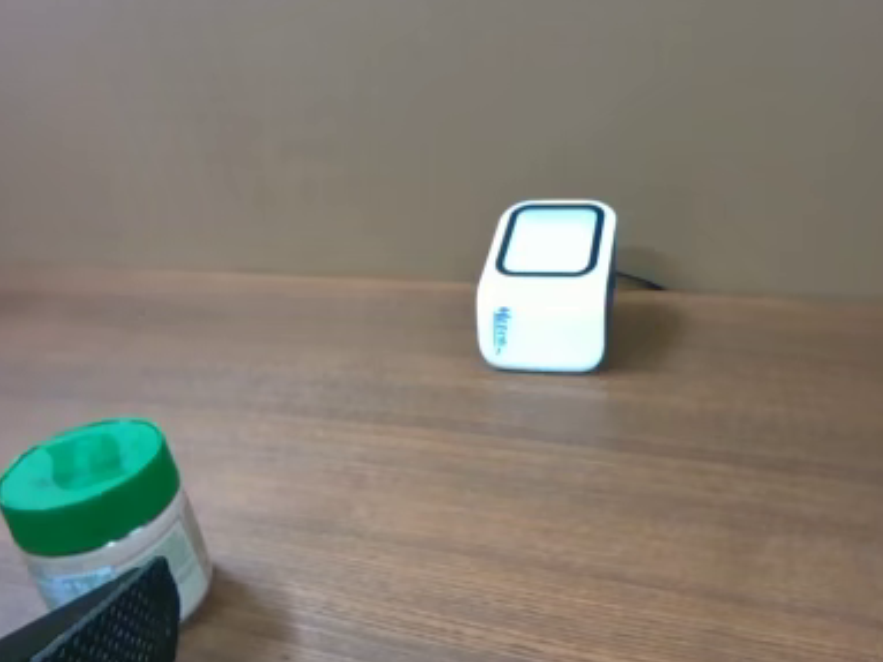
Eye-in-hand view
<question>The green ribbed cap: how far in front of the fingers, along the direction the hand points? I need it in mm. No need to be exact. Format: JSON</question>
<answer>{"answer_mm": 171}</answer>
